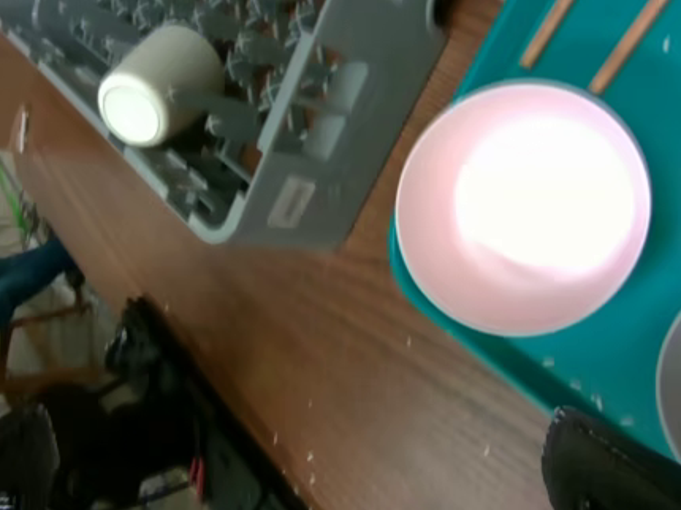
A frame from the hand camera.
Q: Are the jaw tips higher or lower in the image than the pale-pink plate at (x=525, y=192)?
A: lower
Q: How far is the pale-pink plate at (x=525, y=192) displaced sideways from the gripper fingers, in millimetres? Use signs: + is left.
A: -118
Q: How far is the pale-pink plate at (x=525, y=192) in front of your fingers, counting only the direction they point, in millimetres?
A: 183
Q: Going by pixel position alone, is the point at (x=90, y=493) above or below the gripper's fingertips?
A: below
